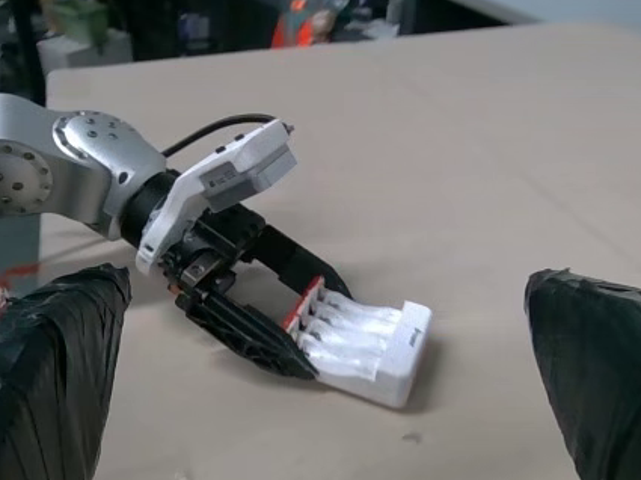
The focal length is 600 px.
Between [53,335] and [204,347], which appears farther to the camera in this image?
[204,347]

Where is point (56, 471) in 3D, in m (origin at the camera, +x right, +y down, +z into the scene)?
(-0.032, 0.028, 0.069)

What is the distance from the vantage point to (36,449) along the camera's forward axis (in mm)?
62

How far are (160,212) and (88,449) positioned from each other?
0.230 m

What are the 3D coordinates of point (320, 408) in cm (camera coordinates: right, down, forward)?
(0.0, 8.4, 29.9)

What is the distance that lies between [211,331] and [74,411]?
9.09 inches

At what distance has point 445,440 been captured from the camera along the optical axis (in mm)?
289

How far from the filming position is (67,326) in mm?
73

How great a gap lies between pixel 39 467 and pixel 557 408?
0.076 meters

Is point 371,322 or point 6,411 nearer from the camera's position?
point 6,411

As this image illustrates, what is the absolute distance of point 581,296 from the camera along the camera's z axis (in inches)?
3.48

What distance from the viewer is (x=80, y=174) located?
12.04 inches

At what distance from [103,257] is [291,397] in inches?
6.32

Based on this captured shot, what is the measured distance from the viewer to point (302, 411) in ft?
0.971

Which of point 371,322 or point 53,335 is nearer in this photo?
point 53,335

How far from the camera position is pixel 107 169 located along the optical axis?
1.022 feet

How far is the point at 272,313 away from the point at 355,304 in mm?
50

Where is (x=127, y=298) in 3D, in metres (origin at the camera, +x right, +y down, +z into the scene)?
(-0.035, 0.011, 0.104)

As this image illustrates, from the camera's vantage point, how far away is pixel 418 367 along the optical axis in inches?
12.82

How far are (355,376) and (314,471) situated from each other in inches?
1.95

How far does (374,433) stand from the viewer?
0.289 metres
